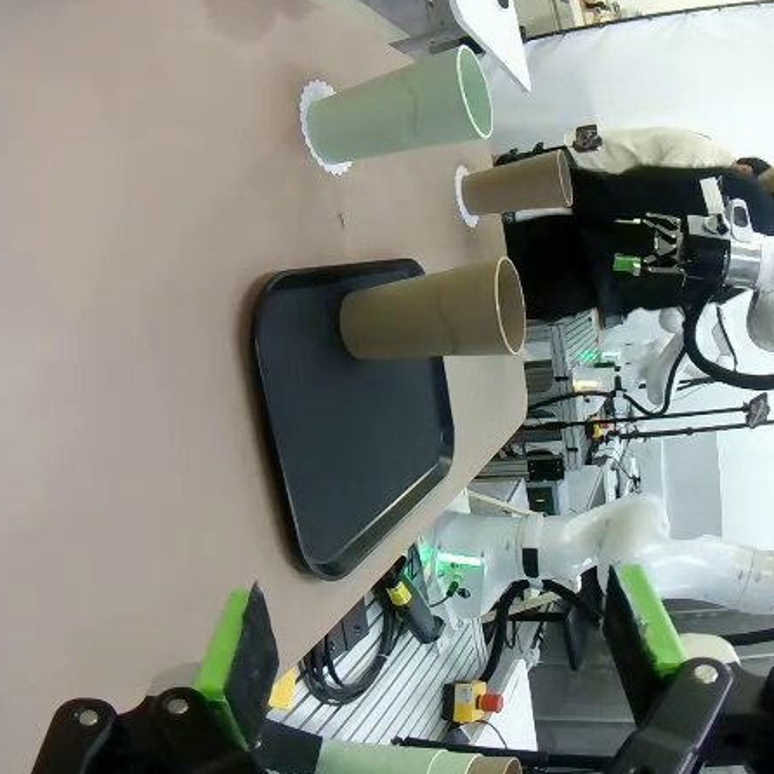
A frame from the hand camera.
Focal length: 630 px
- On the screen, to get to the mint cup @ 436,101, which vertical direction does the black tray @ 358,427 need to take?
= up
- Is the brown cup @ 465,311 too wide to fit between gripper fingers that open to 4.1 cm? Answer yes or no.
= Yes.
- In this photo, which way must the brown cup @ 465,311 travel vertically to reach the mint cup @ 436,101: up or down?
= up
